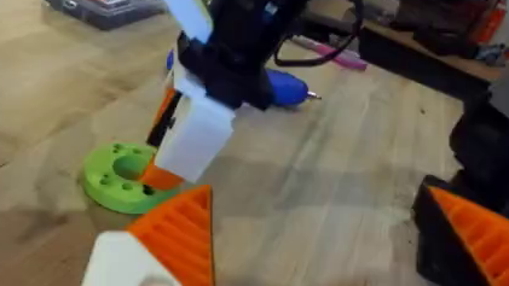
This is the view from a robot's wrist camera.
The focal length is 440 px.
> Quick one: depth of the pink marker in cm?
85.8 cm
